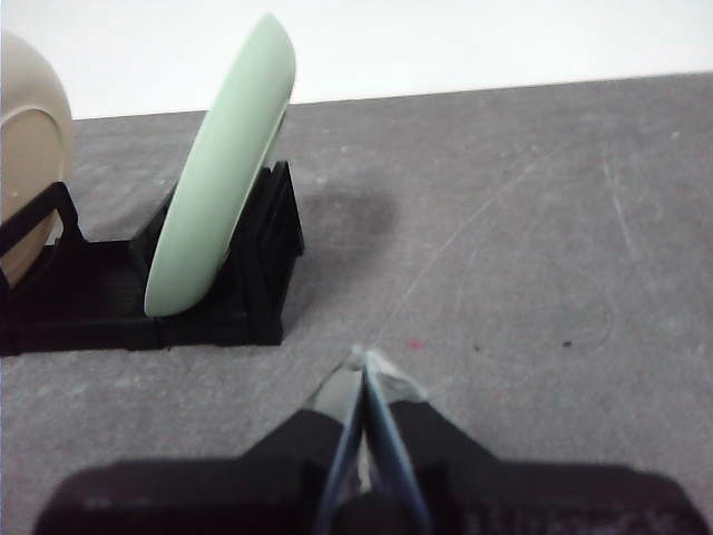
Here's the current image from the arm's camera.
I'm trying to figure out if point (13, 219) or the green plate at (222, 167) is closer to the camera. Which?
green plate at (222, 167)
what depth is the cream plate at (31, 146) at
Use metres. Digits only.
0.334
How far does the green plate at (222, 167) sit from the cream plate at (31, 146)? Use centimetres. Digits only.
18.7
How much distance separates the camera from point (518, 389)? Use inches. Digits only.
10.7
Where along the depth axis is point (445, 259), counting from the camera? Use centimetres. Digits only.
37.9
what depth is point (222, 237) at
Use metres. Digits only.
0.256
